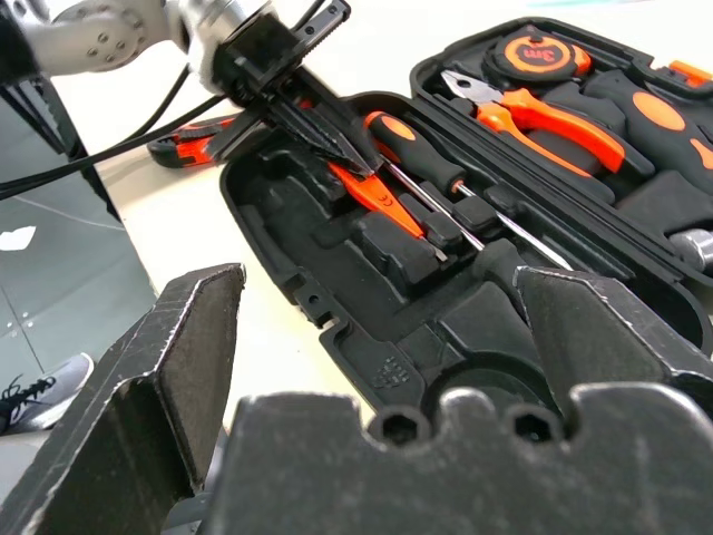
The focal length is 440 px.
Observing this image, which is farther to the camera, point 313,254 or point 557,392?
point 313,254

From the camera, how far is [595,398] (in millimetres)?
53

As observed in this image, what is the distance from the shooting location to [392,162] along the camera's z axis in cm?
28.4

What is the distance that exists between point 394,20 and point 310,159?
22.5 cm

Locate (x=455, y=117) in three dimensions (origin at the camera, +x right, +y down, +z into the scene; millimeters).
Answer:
(65, -93, 279)

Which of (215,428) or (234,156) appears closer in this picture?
(215,428)

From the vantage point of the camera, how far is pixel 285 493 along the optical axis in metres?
0.04

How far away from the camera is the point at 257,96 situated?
0.25m

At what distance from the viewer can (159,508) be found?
2.48 inches

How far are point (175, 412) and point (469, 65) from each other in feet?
1.07

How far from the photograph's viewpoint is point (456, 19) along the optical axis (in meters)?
0.40

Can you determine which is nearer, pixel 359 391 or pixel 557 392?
pixel 557 392

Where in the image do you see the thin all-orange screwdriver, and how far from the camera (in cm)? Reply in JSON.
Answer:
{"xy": [373, 191], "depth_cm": 25.5}

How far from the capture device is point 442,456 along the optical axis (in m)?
0.05

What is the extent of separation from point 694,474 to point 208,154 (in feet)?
0.86

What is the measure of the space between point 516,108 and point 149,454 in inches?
11.33

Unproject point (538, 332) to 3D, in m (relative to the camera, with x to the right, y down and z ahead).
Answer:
(0.040, 0.015, 0.095)

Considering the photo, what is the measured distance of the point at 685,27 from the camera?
0.35m
